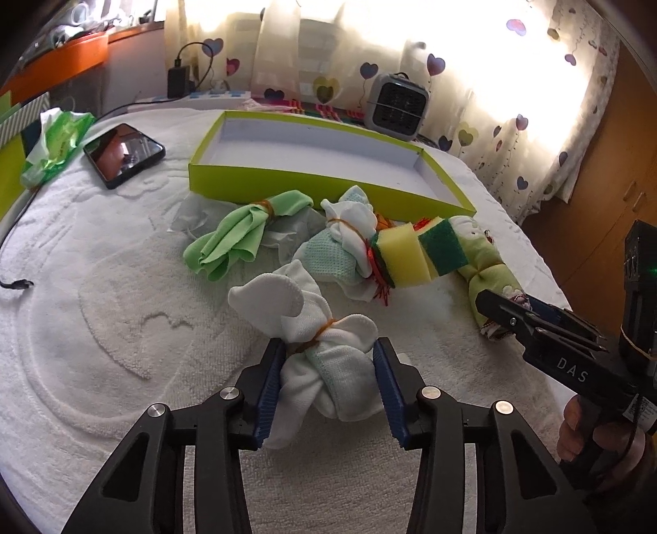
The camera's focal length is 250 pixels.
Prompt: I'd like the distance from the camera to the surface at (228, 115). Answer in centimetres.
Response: 24.0

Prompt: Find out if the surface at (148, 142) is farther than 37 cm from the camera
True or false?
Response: False

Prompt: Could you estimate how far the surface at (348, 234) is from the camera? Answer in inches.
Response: 6.0

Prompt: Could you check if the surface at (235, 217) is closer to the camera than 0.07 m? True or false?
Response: False

